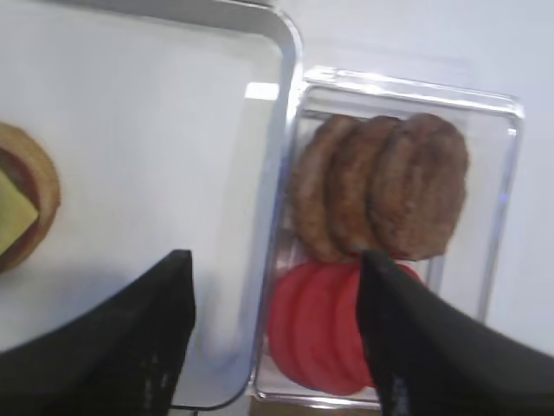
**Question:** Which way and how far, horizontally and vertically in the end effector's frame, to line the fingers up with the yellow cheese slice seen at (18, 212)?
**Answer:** To center the yellow cheese slice seen at (18, 212) on the tool axis, the gripper moves 14.5 cm to the left and 2.9 cm down.

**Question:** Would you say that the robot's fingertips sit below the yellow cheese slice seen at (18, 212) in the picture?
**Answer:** Yes.

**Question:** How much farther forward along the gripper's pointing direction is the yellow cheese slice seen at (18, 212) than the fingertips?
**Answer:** Moving straight along its axis, the tool tip reaches the level of the yellow cheese slice seen at (18, 212) after 11.5 cm.

